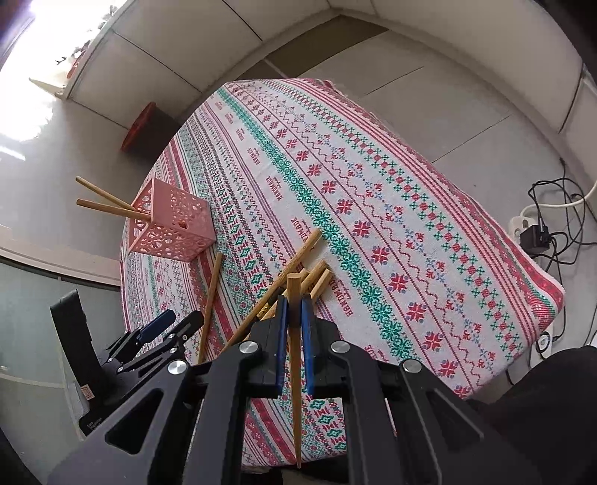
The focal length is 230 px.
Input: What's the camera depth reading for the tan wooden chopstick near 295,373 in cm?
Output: Somewhere near 12.6 centimeters.
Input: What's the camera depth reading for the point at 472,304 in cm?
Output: Somewhere near 13.3 centimeters.
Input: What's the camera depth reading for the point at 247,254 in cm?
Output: Somewhere near 25.5 centimeters.
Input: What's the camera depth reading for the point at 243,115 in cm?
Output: Somewhere near 34.1 centimeters.
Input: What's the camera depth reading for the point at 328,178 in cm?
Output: Somewhere near 22.5 centimeters.
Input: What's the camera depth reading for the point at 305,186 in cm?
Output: Somewhere near 23.8 centimeters.
